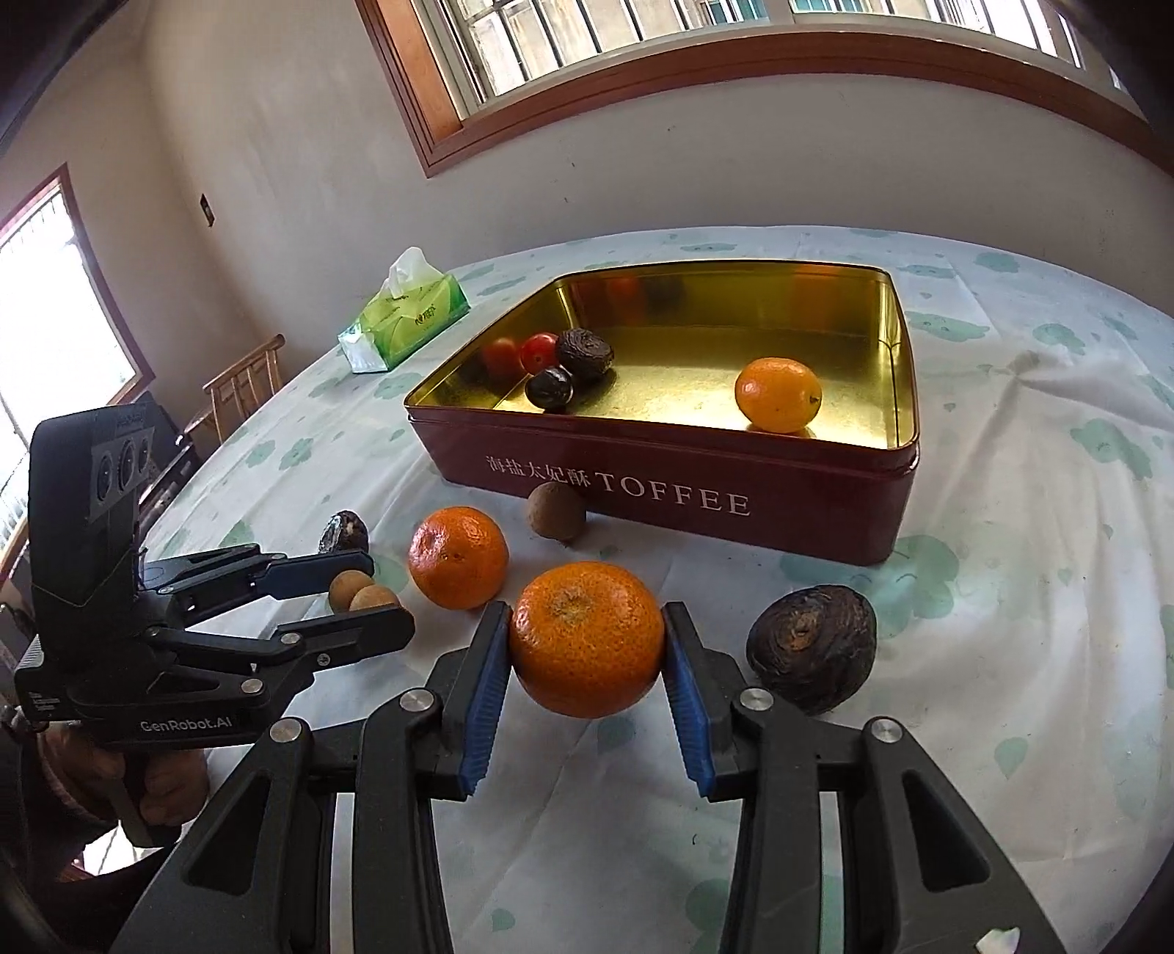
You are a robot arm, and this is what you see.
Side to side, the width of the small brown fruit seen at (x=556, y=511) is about 2.4 cm.
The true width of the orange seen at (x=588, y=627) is 3.7 cm.
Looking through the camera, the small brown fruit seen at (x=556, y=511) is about 17.8 cm away.
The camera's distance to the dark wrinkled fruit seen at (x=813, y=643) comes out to 10.3 cm.
